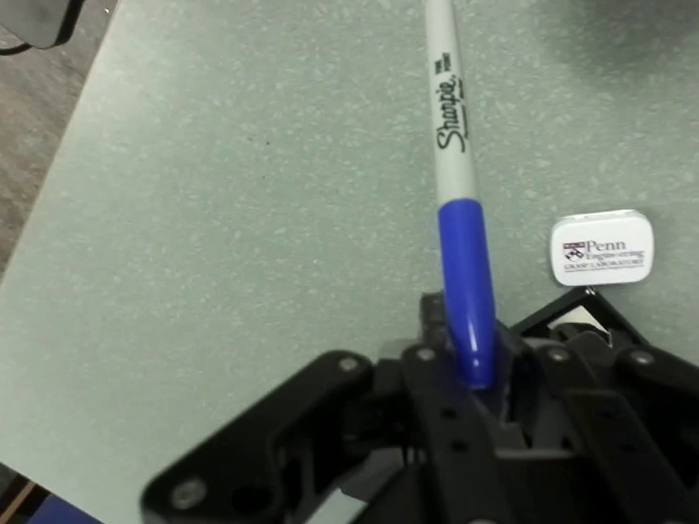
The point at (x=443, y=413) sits 0.10 metres from the camera.
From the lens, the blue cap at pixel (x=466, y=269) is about 0.15 metres away.
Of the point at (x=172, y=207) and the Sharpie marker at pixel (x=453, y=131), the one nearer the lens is the Sharpie marker at pixel (x=453, y=131).
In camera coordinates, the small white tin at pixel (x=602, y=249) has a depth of 0.34 metres.
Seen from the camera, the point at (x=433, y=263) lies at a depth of 0.39 metres.
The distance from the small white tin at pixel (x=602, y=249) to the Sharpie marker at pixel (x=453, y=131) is 0.22 metres.
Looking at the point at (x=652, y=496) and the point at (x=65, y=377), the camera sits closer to the point at (x=652, y=496).
